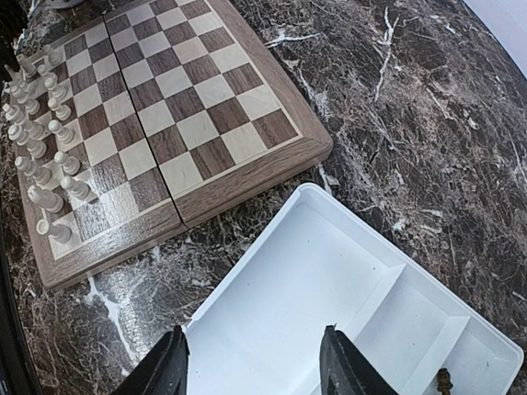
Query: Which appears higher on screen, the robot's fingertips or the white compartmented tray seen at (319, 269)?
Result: In the 2D image, the white compartmented tray seen at (319, 269) appears higher than the robot's fingertips.
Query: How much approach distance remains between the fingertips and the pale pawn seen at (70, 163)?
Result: Something like 0.170 metres.
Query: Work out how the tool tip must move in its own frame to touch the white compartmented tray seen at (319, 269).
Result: You'd move 0.054 metres right, 0.083 metres down and 0.135 metres forward.
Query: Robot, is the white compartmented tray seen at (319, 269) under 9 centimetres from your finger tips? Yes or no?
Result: No
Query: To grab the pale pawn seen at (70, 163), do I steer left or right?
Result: Pretty sure it's left.
